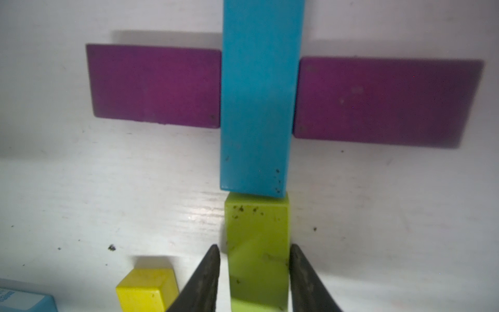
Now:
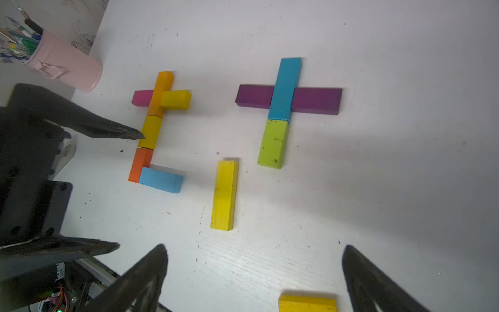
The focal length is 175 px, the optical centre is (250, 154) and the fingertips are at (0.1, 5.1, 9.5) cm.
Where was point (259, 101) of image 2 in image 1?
[176, 114]
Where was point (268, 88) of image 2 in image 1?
[197, 58]
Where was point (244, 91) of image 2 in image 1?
[112, 74]
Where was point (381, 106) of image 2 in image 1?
out of view
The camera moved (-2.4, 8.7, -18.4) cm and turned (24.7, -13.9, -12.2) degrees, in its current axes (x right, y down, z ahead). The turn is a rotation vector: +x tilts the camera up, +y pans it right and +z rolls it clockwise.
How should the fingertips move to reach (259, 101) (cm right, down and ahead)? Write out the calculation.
Same point in image 1: (176, 114)
Lens distortion: small
Corrected for the turn = (176, 114) rotated by (-24.7, 13.9, 12.2) degrees = (225, 181)
Disparity in y = 181 - 101 = 80 px
Pixels from centre = 181 - 154 = 27 px
Depth = (focal length * move down - pixels from centre * move ahead) / disparity = (175 * 8.7 - 27 * (-18.4)) / 80 = (1522.5 - (-496.8)) / 80 = 2019.3 / 80 = 25.2 cm
Right of the camera: about 1.3 cm
Down from the camera: about -7.2 cm
From the fingertips = (right, down, depth) - fingertips = (1.3, -7.2, 25.2) - (0.1, 5.1, 9.5) = (1.2, -12.3, 15.7) cm
Would closing now pinch that exact spot? no
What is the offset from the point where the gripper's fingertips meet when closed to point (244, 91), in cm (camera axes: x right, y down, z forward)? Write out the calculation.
Same point in image 1: (112, 74)
Lens distortion: small
Corrected for the turn = (112, 74) rotated by (-24.7, 13.9, 12.2) degrees = (189, 142)
Disparity in x = 189 - 244 = -55 px
Pixels from centre = 189 - 250 = -61 px
Depth = (focal length * move right - pixels from centre * move ahead) / disparity = (175 * (-2.4) - (-61) * (-18.4)) / (-55) = (-420 - 1122.4) / (-55) = -1542.4 / (-55) = 28.0 cm
Right of the camera: about -0.9 cm
Down from the camera: about -9.5 cm
From the fingertips = (right, down, depth) - fingertips = (-0.9, -9.5, 28.0) - (0.1, 5.1, 9.5) = (-1.0, -14.6, 18.5) cm
Would closing now pinch that exact spot? no
